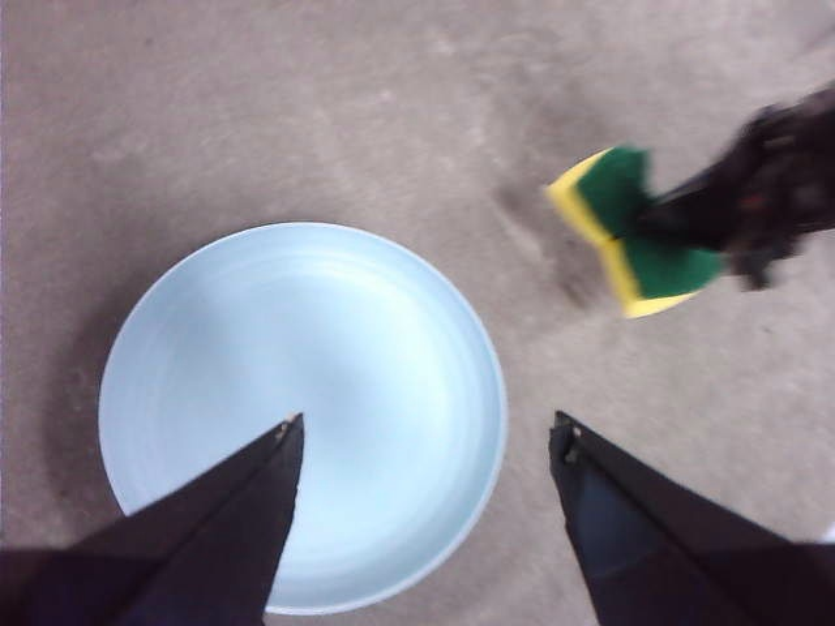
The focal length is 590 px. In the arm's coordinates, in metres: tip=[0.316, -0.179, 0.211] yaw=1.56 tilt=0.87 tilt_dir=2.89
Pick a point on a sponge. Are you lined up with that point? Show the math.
Sponge: at (654, 274)
Where the gripper would land, going straight down: (325, 553)
Offset right in the image ≈ 0.169 m
Offset up in the image ≈ 0.145 m
Image right, in the arm's axes = (cos(yaw), sin(yaw)) = (cos(1.56), sin(1.56)) = (0.011, 1.000)
Image up, in the arm's axes = (-sin(yaw), cos(yaw)) = (-1.000, 0.011)
Move = offset right * image right + offset up * image up = 0.169 * (0.011, 1.000) + 0.145 * (-1.000, 0.011) = (-0.143, 0.171) m
Target = tip + move = (0.316, -0.179) + (-0.143, 0.171) = (0.173, -0.008) m
Length of the move = sqrt((-0.143)^2 + 0.171^2) = 0.223 m
Lined up (within 0.02 m)? 0.223 >= 0.02, so no
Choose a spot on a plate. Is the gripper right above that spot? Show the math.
Plate: at (320, 320)
Where the gripper would land, going straight down: (325, 553)
Offset right in the image ≈ -0.012 m
Offset up in the image ≈ 0.124 m
Image right, in the arm's axes = (cos(yaw), sin(yaw)) = (cos(1.56), sin(1.56)) = (0.011, 1.000)
Image up, in the arm's axes = (-sin(yaw), cos(yaw)) = (-1.000, 0.011)
Move = offset right * image right + offset up * image up = -0.012 * (0.011, 1.000) + 0.124 * (-1.000, 0.011) = (-0.124, -0.011) m
Target = tip + move = (0.316, -0.179) + (-0.124, -0.011) = (0.192, -0.190) m
Length of the move = sqrt((-0.124)^2 + (-0.011)^2) = 0.124 m
Lined up (within 0.02 m)? 0.124 >= 0.02, so no
